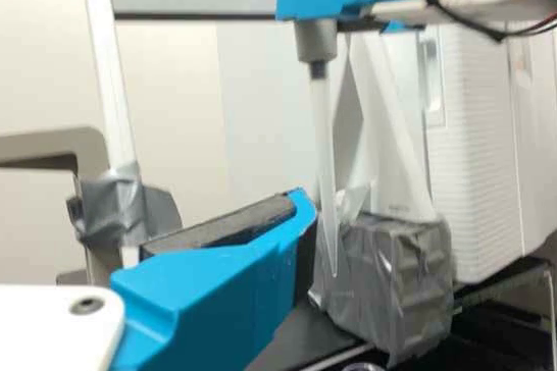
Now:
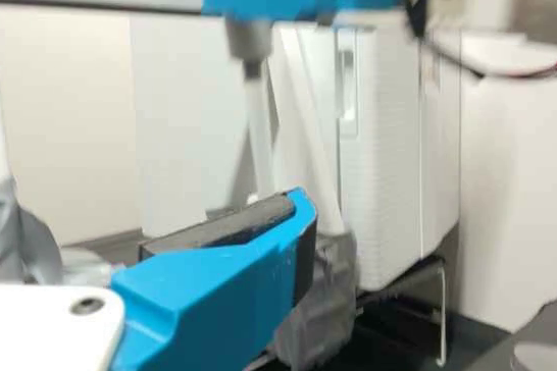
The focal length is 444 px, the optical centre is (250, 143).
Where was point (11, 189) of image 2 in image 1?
[137, 170]
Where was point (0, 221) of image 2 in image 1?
[129, 196]
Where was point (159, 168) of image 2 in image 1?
[247, 173]
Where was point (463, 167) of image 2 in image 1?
out of view
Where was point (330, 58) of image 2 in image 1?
[412, 51]
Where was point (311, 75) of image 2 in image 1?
[394, 69]
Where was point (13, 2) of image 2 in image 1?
[131, 19]
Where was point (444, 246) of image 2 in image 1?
[549, 246]
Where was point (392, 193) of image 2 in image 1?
[486, 183]
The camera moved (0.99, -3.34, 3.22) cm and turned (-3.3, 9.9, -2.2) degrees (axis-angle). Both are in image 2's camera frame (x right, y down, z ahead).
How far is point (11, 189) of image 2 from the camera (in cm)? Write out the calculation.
Same point in image 1: (137, 170)
Lens distortion: small
With the camera's turn undone = (137, 170) rotated by (3.3, -9.9, 2.2) degrees = (50, 139)
Disparity in y = 139 − 189 = -50 px
Pixels from centre = 139 − 143 = -4 px
Depth = (focal length × move down − pixels from centre × move ahead) / disparity = (444 × (-3.34) − (-4) × 3.22) / (-50) = (-1482.96 − (-12.88)) / (-50) = -1470.08 / (-50) = 29.4 cm
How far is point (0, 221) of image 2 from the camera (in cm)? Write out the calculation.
Same point in image 1: (129, 196)
Lens distortion: small
With the camera's turn undone = (129, 196) rotated by (3.3, -9.9, 2.2) degrees = (41, 166)
Disparity in y = 166 − 221 = -55 px
Pixels from centre = 166 − 143 = 23 px
Depth = (focal length × move down − pixels from centre × move ahead) / disparity = (444 × (-3.34) − 23 × 3.22) / (-55) = (-1482.96 − 74.06) / (-55) = -1557.02 / (-55) = 28.3 cm
